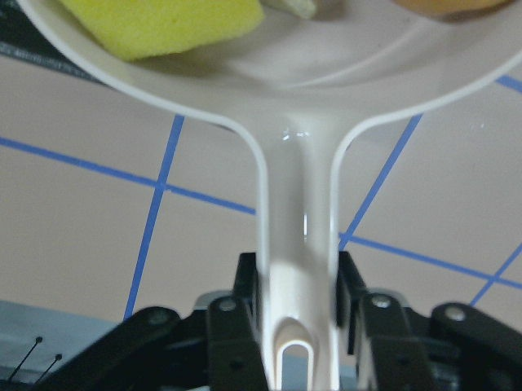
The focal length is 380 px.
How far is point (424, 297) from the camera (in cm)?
52.5
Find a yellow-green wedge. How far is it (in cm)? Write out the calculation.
Pixel: (164, 24)
Edge pixels: (87, 30), (252, 30)
Size in pixels = 252 - 87 = 165 px
Actual size ~ 6.8 cm
Depth = focal length * actual size / size in pixels = 380 * 6.8 / 165 = 15.7 cm
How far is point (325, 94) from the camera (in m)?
0.165
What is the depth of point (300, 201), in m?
0.144
